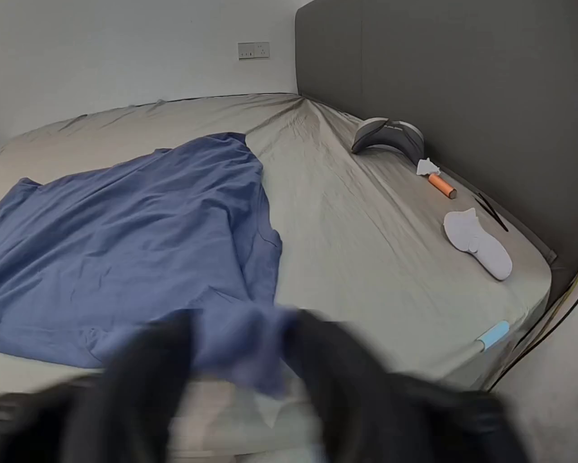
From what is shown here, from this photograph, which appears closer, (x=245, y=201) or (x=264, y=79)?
(x=245, y=201)

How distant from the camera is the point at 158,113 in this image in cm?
93.0

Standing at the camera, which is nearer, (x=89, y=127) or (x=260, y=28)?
(x=89, y=127)

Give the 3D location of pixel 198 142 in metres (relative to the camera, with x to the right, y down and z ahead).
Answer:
(-0.186, -0.185, 0.485)

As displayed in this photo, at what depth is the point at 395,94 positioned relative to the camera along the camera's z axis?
59.0 cm

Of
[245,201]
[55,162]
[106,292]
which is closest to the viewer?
[106,292]

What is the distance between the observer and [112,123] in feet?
2.817

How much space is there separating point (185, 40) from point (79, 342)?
1446 mm

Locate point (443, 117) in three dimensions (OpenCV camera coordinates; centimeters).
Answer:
(34.8, -23.2, 46.2)

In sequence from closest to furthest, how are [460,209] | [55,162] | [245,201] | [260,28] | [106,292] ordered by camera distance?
[106,292]
[245,201]
[460,209]
[55,162]
[260,28]

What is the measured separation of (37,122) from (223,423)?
1.871 m

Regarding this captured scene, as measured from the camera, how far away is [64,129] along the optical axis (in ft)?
2.800

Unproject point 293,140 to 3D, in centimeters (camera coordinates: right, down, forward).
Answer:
(1.5, -23.3, 63.3)

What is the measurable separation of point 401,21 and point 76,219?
2.728 feet

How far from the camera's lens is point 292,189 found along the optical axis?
42.9cm

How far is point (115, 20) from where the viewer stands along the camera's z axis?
807 millimetres

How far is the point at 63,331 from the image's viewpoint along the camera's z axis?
182 mm

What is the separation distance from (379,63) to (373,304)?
2.212ft

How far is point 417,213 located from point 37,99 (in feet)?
6.278

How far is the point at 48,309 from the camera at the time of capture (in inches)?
7.69

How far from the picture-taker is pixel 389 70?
578 mm

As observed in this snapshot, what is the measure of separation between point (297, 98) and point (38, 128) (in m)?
1.621

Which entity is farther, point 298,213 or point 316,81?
point 316,81
